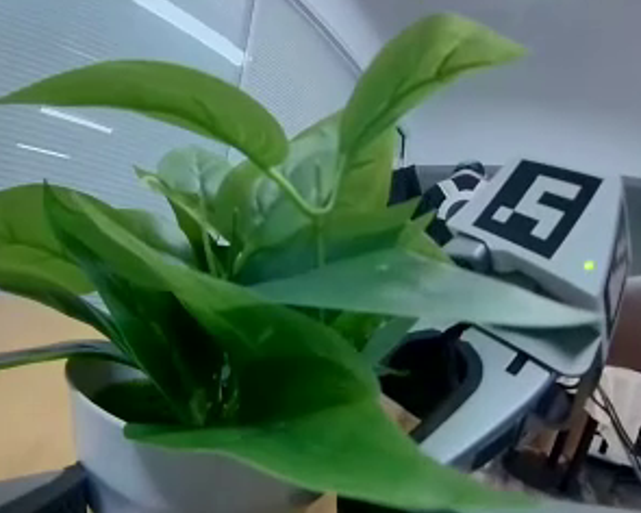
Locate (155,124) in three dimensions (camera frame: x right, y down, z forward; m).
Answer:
(-0.540, -0.478, 1.019)

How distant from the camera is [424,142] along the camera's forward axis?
10.638 feet

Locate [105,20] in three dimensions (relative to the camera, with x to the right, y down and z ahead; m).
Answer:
(-0.626, -0.812, 0.823)

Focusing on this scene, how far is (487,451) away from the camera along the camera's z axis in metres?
0.131

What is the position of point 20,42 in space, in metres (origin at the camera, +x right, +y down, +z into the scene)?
(-0.773, -0.665, 0.611)

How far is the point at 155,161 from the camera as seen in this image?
3.383 ft

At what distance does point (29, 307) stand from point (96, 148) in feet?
1.983

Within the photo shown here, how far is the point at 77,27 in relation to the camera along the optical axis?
2.454ft

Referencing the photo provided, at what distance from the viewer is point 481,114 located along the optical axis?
3023 mm

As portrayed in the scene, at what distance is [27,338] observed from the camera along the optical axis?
30.2 centimetres

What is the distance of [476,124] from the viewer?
303.0cm

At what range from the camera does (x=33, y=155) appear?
0.682 m

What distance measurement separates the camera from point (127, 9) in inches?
34.72
